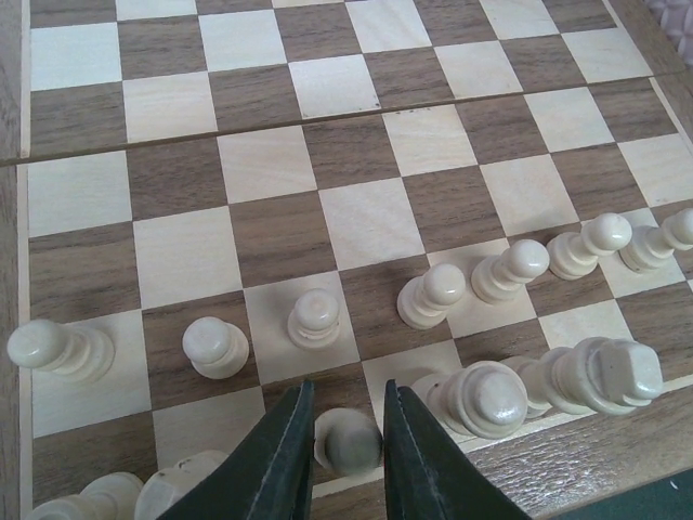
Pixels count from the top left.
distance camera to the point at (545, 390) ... 10.4 centimeters
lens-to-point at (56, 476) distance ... 11.0 centimeters
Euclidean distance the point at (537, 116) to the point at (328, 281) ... 10.9 centimeters
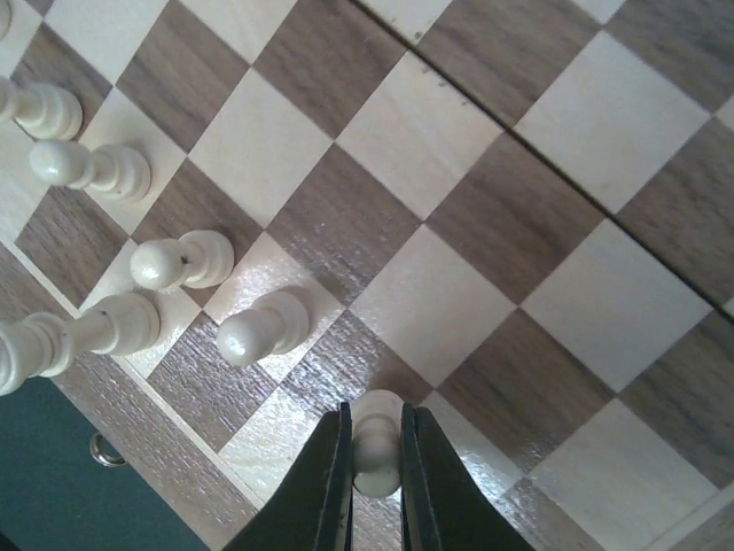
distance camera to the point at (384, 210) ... 11.2 centimeters
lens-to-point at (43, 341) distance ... 9.6 centimeters
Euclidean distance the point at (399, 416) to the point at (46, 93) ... 12.6 centimeters
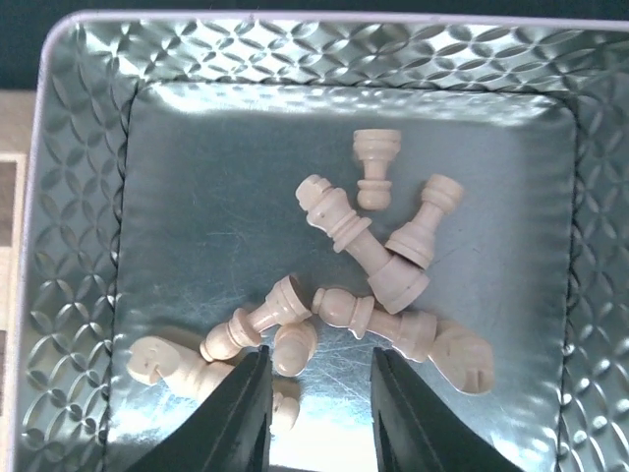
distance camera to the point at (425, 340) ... 12.5 centimeters
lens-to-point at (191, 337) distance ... 14.7 centimeters
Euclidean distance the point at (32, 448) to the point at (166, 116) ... 11.9 centimeters
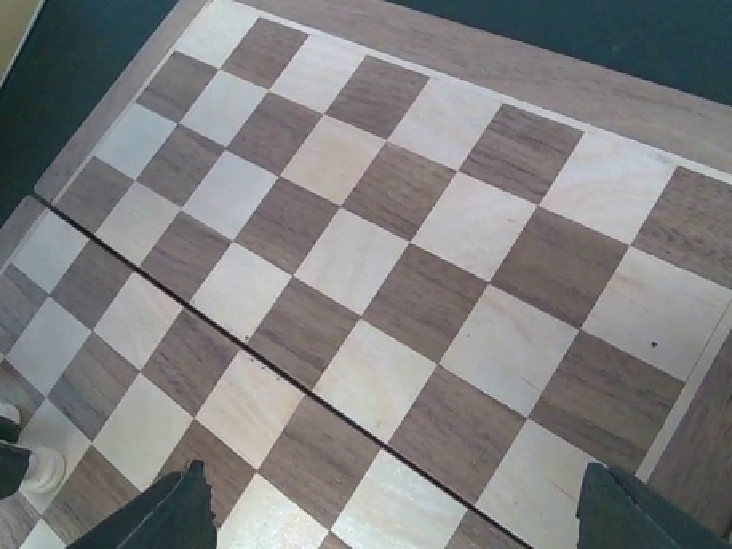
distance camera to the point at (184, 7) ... 29.3 centimeters
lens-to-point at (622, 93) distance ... 20.1 centimeters
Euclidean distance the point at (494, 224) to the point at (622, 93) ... 6.0 centimeters
